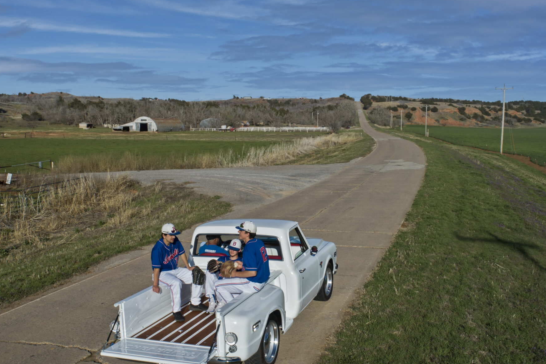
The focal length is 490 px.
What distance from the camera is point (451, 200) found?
18354 mm

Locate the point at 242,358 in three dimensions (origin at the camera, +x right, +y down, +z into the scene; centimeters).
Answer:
(-31, 181, 498)

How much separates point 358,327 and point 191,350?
2690 millimetres

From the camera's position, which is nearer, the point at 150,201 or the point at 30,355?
the point at 30,355

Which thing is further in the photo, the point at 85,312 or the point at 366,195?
the point at 366,195

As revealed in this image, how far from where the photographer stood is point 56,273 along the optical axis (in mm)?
9359

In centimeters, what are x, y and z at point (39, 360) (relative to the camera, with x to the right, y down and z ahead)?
(-289, 221, 583)

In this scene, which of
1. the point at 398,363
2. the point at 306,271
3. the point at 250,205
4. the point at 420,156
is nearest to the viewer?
the point at 398,363

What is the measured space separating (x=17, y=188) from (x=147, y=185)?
8.15 m

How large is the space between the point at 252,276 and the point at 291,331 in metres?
1.35

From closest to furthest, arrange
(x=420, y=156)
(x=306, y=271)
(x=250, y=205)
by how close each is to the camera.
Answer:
(x=306, y=271)
(x=250, y=205)
(x=420, y=156)

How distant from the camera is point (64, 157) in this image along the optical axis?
39.0 m

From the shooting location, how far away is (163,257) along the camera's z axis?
20.5 feet

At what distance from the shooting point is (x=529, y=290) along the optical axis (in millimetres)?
8879

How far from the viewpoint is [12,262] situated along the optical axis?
10.7 metres

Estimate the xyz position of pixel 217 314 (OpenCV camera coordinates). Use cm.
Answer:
(-59, 139, 506)

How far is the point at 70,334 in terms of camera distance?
6.60 meters

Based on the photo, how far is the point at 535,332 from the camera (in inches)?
272

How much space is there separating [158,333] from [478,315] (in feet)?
15.5

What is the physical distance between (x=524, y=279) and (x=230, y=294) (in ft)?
20.7

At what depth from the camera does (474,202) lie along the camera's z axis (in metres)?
18.3

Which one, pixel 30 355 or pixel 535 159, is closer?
pixel 30 355

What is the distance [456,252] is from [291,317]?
598 centimetres
